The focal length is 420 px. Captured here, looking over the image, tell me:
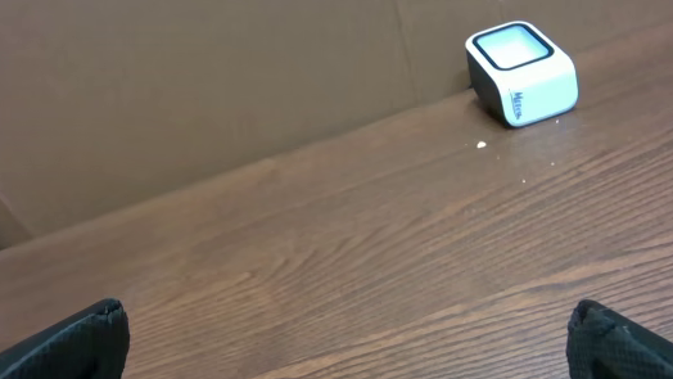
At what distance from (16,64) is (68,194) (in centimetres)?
20.0

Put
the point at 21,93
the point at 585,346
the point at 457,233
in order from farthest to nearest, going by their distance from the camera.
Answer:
the point at 21,93, the point at 457,233, the point at 585,346

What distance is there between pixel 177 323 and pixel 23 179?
0.435 m

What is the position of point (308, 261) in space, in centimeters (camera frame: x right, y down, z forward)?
(-2.6, 6.8, 39.8)

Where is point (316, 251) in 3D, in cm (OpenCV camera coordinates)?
(-1.9, 5.9, 40.5)

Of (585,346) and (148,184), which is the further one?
(148,184)

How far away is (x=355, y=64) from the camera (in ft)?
1.942

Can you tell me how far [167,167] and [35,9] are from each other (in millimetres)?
259

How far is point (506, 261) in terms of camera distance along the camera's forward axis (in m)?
0.321

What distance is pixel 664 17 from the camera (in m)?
0.598

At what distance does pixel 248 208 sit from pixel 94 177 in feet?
0.954

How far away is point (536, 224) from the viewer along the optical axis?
0.344m

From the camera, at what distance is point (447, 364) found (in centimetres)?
26.7

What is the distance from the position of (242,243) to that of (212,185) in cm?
17.9

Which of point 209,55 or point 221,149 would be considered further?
point 221,149

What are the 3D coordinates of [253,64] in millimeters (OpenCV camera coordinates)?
(-116, -174, 578)

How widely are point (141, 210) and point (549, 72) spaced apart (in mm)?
568

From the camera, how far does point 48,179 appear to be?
2.081 ft

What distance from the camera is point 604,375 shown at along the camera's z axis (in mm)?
75

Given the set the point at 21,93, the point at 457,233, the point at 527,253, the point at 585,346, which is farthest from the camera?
the point at 21,93

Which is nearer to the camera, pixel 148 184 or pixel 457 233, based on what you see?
pixel 457 233

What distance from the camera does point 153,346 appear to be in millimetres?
366

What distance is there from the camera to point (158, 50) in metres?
0.558
